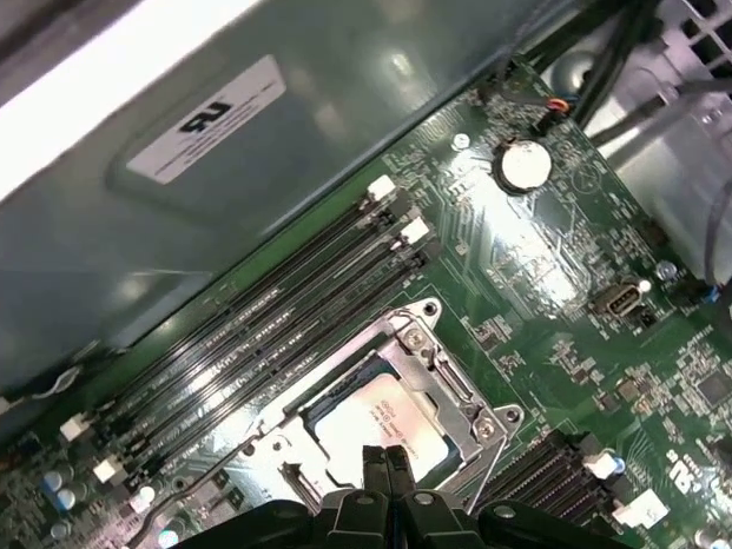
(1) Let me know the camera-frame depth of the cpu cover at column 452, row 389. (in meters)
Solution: 0.186 m, roughly.
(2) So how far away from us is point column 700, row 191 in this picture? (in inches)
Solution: 8.2 in, roughly.
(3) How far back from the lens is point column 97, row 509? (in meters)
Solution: It's 0.188 m away.
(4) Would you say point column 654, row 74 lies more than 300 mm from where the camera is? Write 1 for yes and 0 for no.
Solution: 0
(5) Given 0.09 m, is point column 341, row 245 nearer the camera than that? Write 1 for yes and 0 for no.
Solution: 0
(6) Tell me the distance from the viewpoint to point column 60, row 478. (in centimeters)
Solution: 18.1 cm from the camera.
